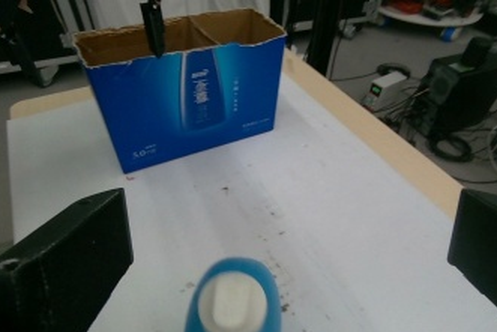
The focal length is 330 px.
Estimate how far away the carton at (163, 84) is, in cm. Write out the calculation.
Physical span ≈ 24.3 cm
Opposite edges: (99, 104), (281, 49)
Span in the image = sqrt((281 - 99)^2 + (104 - 49)^2) = 190 px
Distance = focal length * physical span / span in the image = 330 * 24.3 / 190 = 42.2 cm
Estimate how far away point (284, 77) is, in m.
0.671
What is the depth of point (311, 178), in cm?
47.7
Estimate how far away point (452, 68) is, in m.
1.384
